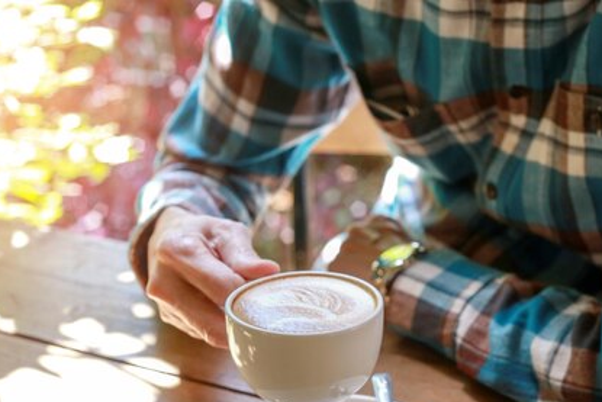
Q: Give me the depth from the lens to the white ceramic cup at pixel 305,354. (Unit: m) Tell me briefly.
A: Its depth is about 0.96 m.
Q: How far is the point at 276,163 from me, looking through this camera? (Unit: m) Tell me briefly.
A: The point at 276,163 sits about 1.41 m away.
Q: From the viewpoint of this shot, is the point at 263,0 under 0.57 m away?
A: no
